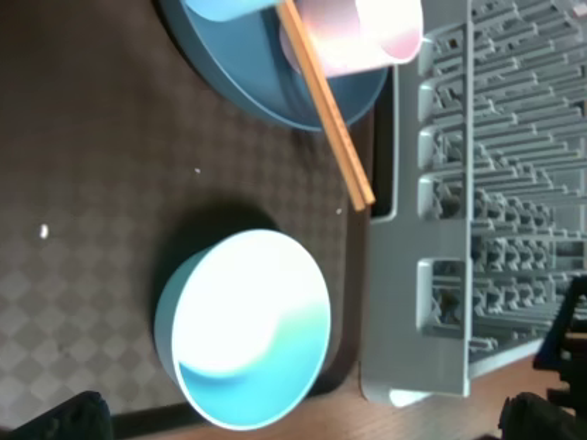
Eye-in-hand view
Looking from the gripper camera, is the light blue bowl @ (x=243, y=305) or the blue plate @ (x=232, y=50) the one farther from the fingertips?
A: the light blue bowl
B: the blue plate
B
If the robot picked up the blue plate @ (x=232, y=50) and carried it over to the brown tray @ (x=127, y=169), would it move up or down in the image?
A: down
B: up
A
In comparison with the blue plate @ (x=232, y=50), is the brown tray @ (x=127, y=169) positioned left or right in the photo?
A: right
B: left
B
